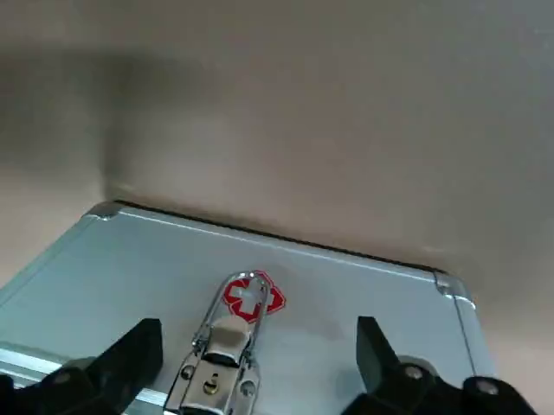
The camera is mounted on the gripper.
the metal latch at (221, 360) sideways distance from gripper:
Left 15 millimetres.
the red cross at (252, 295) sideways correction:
Left 5 millimetres.
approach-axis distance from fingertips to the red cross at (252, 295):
16 millimetres.
